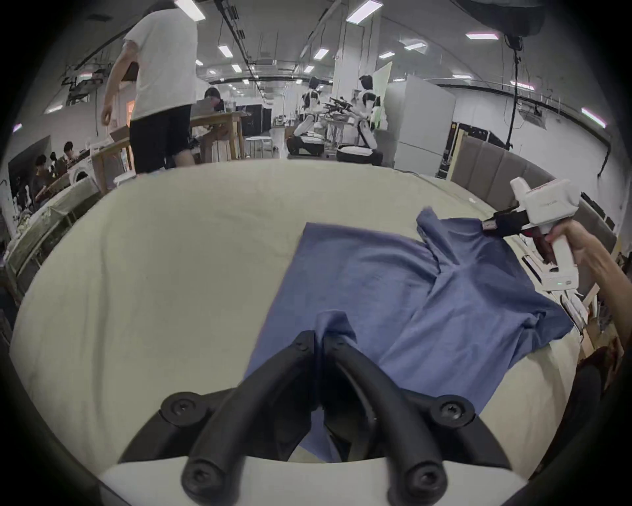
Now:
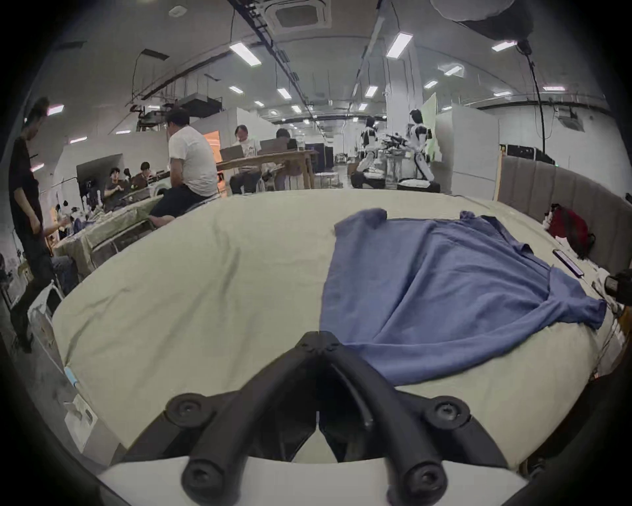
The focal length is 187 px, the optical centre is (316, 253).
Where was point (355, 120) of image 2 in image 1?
[299, 82]
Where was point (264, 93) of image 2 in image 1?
[204, 51]
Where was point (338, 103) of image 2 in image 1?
[283, 64]
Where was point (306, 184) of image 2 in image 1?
[233, 150]
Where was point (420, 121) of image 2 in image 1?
[369, 87]
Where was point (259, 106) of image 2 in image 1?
[198, 65]
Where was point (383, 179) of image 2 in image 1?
[321, 144]
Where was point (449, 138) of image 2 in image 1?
[399, 108]
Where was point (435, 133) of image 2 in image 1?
[384, 101]
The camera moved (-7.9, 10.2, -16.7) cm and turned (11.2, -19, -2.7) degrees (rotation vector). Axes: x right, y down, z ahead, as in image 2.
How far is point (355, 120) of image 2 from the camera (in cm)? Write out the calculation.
Same point in image 1: (299, 82)
Lens distortion: too large to triangulate
Depth ≈ 623.9 cm
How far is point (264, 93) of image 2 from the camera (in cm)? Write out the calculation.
Same point in image 1: (204, 51)
Lens distortion: too large to triangulate
Depth ≈ 524.5 cm
